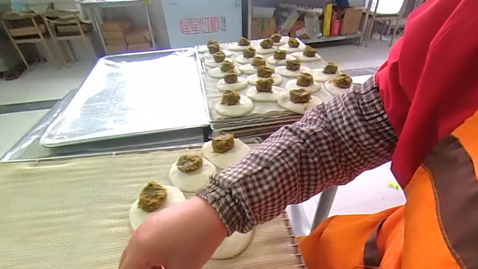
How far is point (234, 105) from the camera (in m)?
0.55
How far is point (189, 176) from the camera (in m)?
0.42
